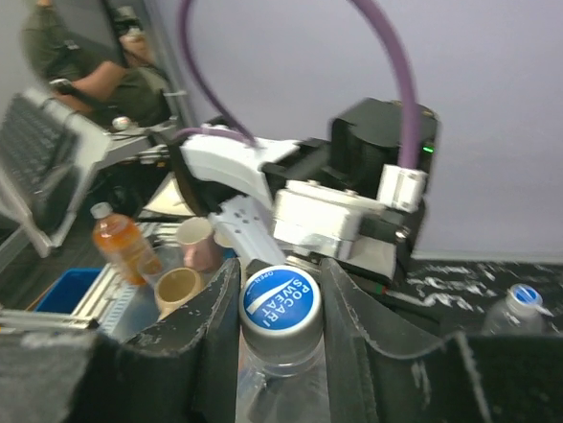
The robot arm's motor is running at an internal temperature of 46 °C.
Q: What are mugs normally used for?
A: Drinking hot drinks
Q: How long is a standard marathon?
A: A standard marathon is about 42.2 kilometres long.
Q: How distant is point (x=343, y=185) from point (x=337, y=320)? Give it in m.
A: About 0.173 meters
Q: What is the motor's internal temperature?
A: 46 °C
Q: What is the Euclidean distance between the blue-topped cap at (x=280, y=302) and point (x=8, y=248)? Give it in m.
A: About 2.535 meters
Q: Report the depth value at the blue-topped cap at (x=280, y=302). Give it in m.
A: About 0.123 meters
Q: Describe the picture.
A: A black gripper is at a bottle with a blue and white cap, with a robot arm, mugs, an orange bottle and a laptop behind it.
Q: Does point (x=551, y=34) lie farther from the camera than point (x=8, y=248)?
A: Nope
